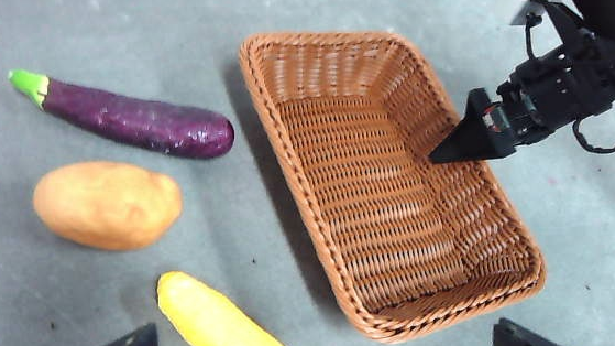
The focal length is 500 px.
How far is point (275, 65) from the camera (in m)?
0.46
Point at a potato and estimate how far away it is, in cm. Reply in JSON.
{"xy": [108, 202], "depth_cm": 32.6}
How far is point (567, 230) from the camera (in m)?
0.55
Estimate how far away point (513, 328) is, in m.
0.12
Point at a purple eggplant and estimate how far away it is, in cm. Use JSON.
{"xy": [142, 119], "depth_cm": 39.6}
